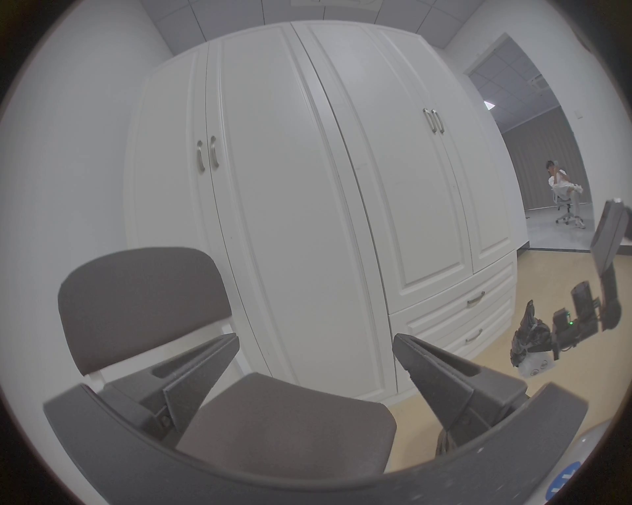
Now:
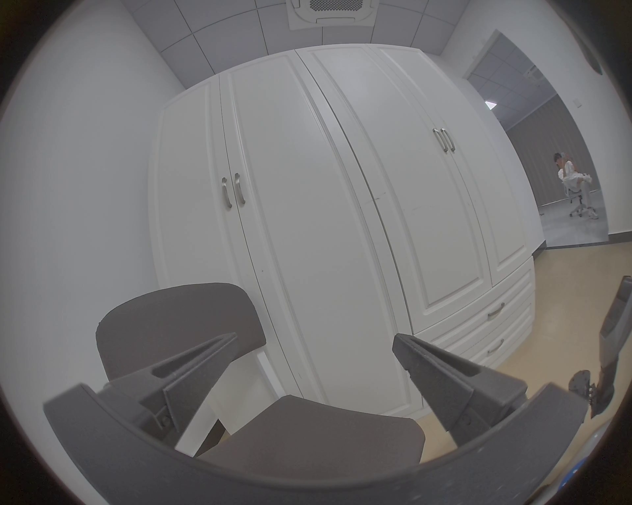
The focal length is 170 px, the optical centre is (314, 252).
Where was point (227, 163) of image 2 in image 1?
[204, 126]
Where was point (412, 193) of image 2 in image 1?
[395, 168]
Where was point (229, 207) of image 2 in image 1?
[202, 170]
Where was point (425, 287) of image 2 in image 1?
[402, 266]
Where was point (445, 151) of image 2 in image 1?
[434, 131]
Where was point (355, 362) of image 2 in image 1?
[326, 341]
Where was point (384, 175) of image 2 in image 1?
[368, 147]
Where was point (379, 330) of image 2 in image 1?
[352, 307]
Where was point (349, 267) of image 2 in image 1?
[323, 238]
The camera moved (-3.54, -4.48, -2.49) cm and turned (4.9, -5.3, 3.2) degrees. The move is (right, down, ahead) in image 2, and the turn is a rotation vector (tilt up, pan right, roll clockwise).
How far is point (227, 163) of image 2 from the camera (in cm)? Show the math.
In image 1: (204, 126)
Lens distortion: too large to triangulate
Depth by eye: about 50.0 cm
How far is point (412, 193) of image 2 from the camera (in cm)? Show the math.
In image 1: (395, 168)
Lens distortion: too large to triangulate
Depth by eye: about 48.3 cm
